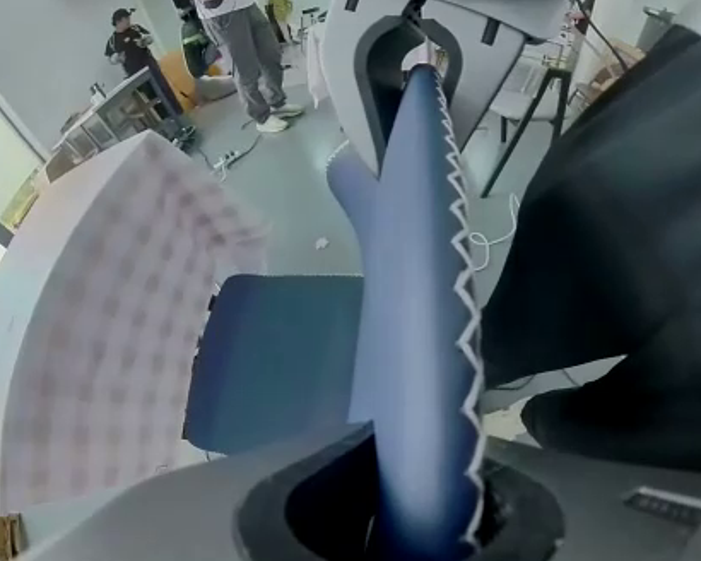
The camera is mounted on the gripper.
1. Estimate the distance from the camera to pixel (313, 147). Answer in centimetres. A rough figure will do.
161
2. Estimate the distance from the camera to pixel (293, 194). Answer in centimetres. A rough figure will do.
141
3. Find the distance between pixel (341, 74) and the camera. Answer in centimetres. A rough figure will do.
12
4. Estimate the distance from the camera to pixel (452, 77). Answer in centimetres. A rough figure will do.
11
5. Give me the range from the camera to pixel (380, 146). Answer in centimetres. A rough figure will do.
14
